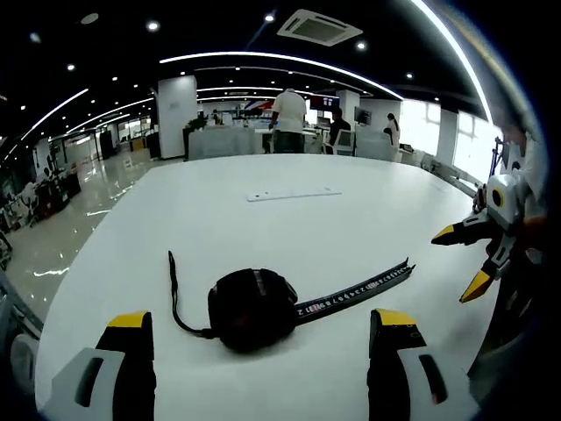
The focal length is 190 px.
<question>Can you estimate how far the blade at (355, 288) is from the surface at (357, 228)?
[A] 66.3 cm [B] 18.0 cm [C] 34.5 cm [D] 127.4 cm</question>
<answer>B</answer>
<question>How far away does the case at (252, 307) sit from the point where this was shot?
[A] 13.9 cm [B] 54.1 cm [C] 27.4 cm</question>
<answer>A</answer>
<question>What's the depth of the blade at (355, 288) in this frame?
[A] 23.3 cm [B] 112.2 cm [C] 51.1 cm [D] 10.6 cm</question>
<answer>A</answer>
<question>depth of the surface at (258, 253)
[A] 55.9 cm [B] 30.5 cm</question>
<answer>B</answer>
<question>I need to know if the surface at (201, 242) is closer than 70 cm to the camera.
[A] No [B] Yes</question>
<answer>B</answer>
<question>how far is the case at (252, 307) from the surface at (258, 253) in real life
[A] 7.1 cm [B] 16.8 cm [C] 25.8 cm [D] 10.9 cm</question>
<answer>B</answer>
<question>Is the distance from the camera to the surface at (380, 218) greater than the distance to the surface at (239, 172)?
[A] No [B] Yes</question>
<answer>A</answer>
